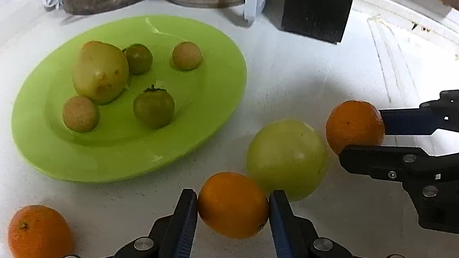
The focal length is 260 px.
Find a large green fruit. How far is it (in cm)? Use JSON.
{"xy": [287, 152], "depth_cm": 13.2}
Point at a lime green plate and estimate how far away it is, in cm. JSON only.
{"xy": [121, 148], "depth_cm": 16.1}
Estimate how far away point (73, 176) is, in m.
0.14
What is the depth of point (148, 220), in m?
0.14
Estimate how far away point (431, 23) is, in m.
0.35
